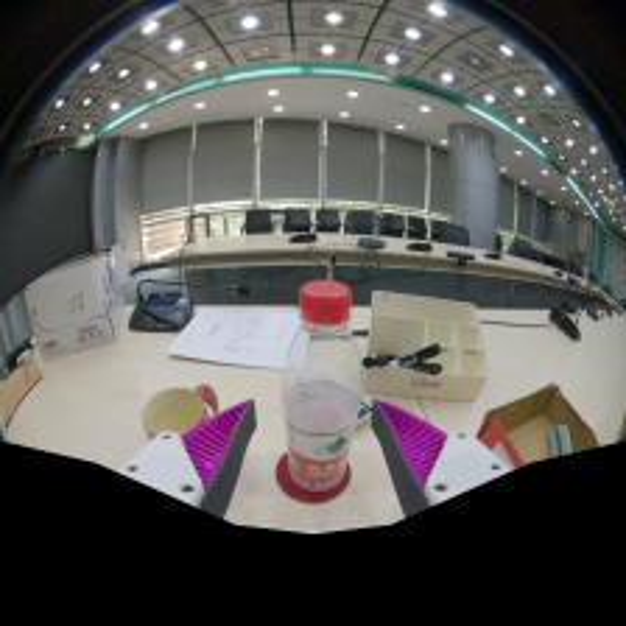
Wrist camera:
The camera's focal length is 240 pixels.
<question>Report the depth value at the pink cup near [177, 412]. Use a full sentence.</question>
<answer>Seen from the camera, the pink cup near [177, 412] lies at a depth of 210 mm.</answer>
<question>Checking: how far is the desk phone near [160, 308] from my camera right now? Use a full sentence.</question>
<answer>Judging by eye, the desk phone near [160, 308] is 568 mm from the camera.</answer>
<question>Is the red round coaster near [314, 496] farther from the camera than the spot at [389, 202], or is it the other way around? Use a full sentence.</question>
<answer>Of the red round coaster near [314, 496] and the spot at [389, 202], the more distant from the viewpoint is the spot at [389, 202].</answer>
